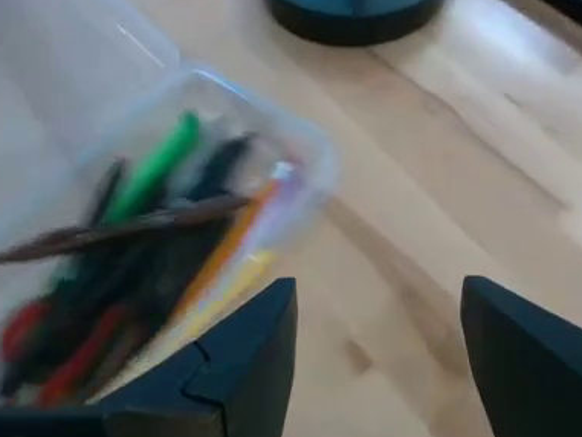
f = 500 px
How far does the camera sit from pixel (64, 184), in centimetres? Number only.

33.0

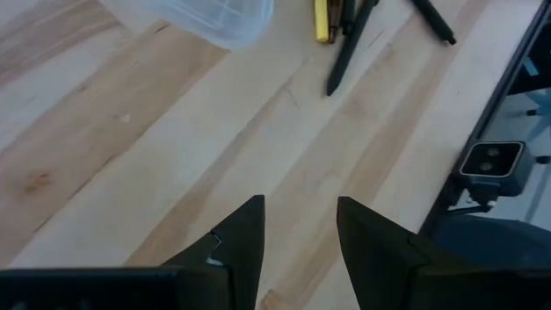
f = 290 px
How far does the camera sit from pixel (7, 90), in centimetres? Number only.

14.9

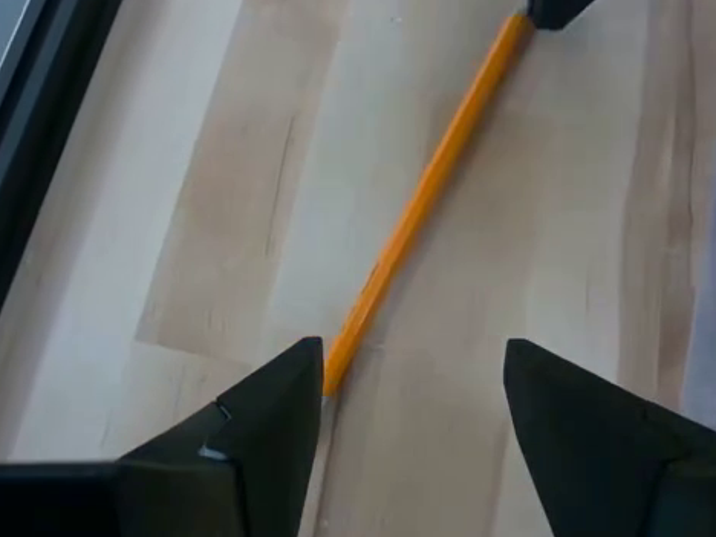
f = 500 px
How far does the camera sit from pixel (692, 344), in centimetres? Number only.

15.6

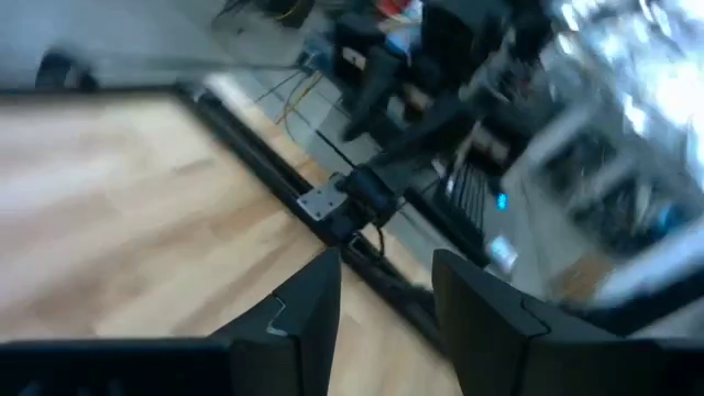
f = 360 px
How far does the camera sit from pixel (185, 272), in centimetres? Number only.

38.2

